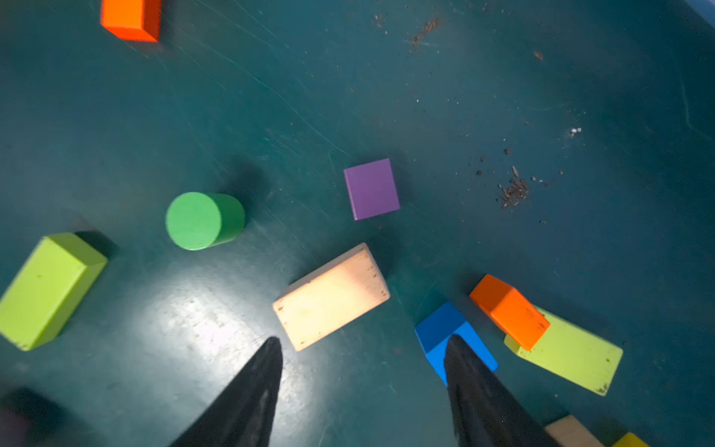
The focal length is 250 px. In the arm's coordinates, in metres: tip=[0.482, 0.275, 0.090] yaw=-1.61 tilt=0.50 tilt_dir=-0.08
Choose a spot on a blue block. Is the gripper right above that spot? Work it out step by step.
Blue block: pixel (441, 329)
Where the gripper would land: (356, 317)
Offset right in the picture ≈ 0.051 m
Offset up in the picture ≈ -0.011 m
Picture right, in the arm's axes = (cos(yaw), sin(yaw)) = (cos(-1.61), sin(-1.61)) = (-0.039, -0.999)
Picture up, in the arm's axes = (-sin(yaw), cos(yaw)) = (0.999, -0.039)
Move = offset right · picture right + offset up · picture up = 0.051 · (-0.039, -0.999) + (-0.011) · (0.999, -0.039) = (-0.013, -0.051) m
Target = tip + move = (0.482, 0.275) + (-0.013, -0.051) = (0.469, 0.224) m
Length of the move = √((-0.013)² + (-0.051)²) = 0.053 m
Lined up (within 0.02 m)? 0.053 ≥ 0.02, so no
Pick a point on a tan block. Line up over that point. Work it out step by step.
Tan block: pixel (330, 295)
Where the gripper would land: (356, 317)
Offset right in the picture ≈ -0.014 m
Offset up in the picture ≈ 0.011 m
Picture right, in the arm's axes = (cos(yaw), sin(yaw)) = (cos(-1.61), sin(-1.61)) = (-0.039, -0.999)
Picture up, in the arm's axes = (-sin(yaw), cos(yaw)) = (0.999, -0.039)
Move = offset right · picture right + offset up · picture up = -0.014 · (-0.039, -0.999) + 0.011 · (0.999, -0.039) = (0.012, 0.014) m
Target = tip + move = (0.482, 0.275) + (0.012, 0.014) = (0.494, 0.289) m
Length of the move = √(0.012² + 0.014²) = 0.018 m
Already lined up (within 0.02 m)? 0.018 < 0.02, so yes
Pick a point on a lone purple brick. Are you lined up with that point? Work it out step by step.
Lone purple brick: pixel (371, 189)
Where the gripper would land: (356, 317)
Offset right in the picture ≈ 0.008 m
Offset up in the picture ≈ 0.066 m
Picture right, in the arm's axes = (cos(yaw), sin(yaw)) = (cos(-1.61), sin(-1.61)) = (-0.039, -0.999)
Picture up, in the arm's axes = (-sin(yaw), cos(yaw)) = (0.999, -0.039)
Move = offset right · picture right + offset up · picture up = 0.008 · (-0.039, -0.999) + 0.066 · (0.999, -0.039) = (0.066, -0.011) m
Target = tip + move = (0.482, 0.275) + (0.066, -0.011) = (0.548, 0.264) m
Length of the move = √(0.066² + (-0.011)²) = 0.067 m
Lined up (within 0.02 m)? 0.067 ≥ 0.02, so no
